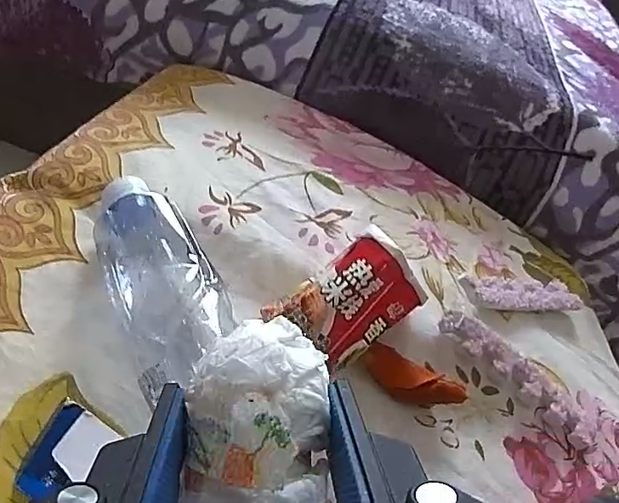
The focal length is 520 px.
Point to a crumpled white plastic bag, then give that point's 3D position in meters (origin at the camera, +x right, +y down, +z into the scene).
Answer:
(258, 457), at (-0.010, 0.043, 0.104)

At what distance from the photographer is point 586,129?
1.564 feet

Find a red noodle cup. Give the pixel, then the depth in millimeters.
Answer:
(370, 294), 293 millimeters

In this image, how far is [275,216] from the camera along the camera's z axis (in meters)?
0.369

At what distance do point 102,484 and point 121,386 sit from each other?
0.206m

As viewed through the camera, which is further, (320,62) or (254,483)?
(320,62)

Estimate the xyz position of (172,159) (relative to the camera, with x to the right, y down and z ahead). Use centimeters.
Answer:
(-10.2, -7.0, 38.1)

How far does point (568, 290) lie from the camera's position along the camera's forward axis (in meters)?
0.418

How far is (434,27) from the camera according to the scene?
491 millimetres

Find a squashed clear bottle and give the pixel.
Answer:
(156,268)

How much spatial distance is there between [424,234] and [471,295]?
6.6 cm

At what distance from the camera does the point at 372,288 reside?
28.8 cm

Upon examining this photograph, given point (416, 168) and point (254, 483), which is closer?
point (254, 483)

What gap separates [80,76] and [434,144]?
1.298 ft

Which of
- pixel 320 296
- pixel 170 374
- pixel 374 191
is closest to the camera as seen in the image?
pixel 170 374

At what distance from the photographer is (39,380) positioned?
0.254 metres

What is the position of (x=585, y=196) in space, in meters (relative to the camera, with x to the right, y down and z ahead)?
(0.285, -0.058, 0.485)

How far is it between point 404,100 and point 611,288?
0.310 meters

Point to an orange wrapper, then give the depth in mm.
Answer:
(416, 376), 312 mm

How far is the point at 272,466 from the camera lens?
10.4cm

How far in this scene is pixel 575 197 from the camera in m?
0.485
